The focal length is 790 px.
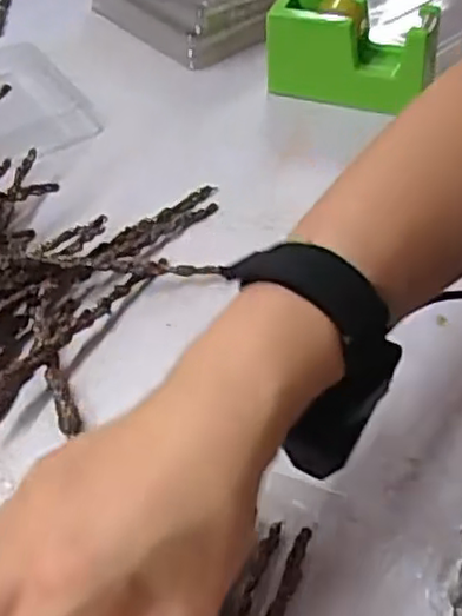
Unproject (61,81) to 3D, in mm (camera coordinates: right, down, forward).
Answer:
(-144, -192, 653)

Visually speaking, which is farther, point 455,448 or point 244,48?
point 244,48

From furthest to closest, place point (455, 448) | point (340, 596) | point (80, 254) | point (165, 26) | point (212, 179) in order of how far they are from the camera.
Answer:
point (165, 26)
point (212, 179)
point (80, 254)
point (455, 448)
point (340, 596)

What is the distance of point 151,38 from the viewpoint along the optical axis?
0.72 metres

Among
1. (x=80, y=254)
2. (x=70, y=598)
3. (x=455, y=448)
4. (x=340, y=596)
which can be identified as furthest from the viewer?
(x=80, y=254)

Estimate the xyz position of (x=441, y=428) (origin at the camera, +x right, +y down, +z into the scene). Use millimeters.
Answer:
(109, 62, 424)

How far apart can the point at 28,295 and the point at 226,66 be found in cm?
32.7

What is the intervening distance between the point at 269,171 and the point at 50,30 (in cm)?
31.2

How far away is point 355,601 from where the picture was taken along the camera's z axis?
1.175ft

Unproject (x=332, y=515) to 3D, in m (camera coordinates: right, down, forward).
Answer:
(0.048, 0.097, 0.387)

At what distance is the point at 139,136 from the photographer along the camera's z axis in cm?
62.3

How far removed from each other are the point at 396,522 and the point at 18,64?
0.51 metres

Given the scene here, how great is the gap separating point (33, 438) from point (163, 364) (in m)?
0.08

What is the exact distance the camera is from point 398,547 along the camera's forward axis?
0.38 meters

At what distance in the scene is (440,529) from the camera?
0.38m

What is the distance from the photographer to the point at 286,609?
0.35m

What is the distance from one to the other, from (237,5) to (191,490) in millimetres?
519

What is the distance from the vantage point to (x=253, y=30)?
2.294ft

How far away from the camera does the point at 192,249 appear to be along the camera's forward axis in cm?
51.7

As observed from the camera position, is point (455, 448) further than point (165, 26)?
No

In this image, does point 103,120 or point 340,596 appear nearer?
point 340,596

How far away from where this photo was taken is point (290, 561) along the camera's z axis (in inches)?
14.45

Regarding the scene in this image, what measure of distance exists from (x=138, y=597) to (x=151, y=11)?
57.1cm
